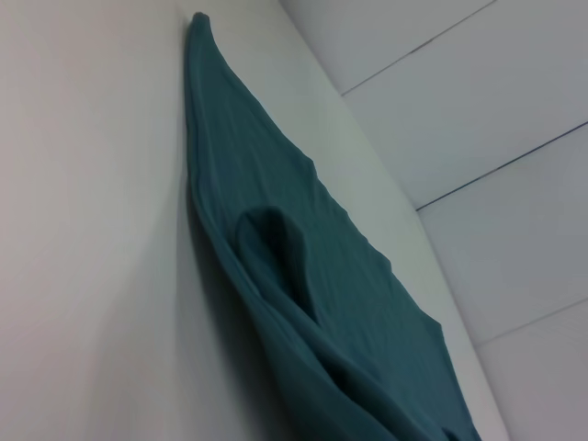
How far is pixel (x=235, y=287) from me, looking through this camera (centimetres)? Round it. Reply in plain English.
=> Measured from the camera, pixel (x=235, y=287) is 29 centimetres away.
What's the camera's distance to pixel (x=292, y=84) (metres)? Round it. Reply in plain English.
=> The distance from the camera to pixel (x=292, y=84) is 0.73 metres.
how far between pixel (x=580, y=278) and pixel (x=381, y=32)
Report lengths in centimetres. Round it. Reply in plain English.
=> Pixel (x=381, y=32) lies at a distance from pixel (x=580, y=278) of about 59 centimetres.
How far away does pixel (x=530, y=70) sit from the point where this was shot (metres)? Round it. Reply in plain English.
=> From where the picture was taken, pixel (x=530, y=70) is about 1.13 metres away.
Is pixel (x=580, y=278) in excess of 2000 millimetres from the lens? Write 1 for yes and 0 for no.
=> 0
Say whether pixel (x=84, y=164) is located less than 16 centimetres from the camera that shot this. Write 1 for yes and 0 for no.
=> 0
